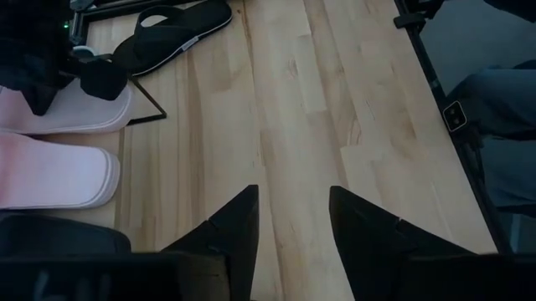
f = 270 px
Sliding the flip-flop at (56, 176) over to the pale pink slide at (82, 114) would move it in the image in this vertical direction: up.
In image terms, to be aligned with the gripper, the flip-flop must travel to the right.
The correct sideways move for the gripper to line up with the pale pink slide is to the left.
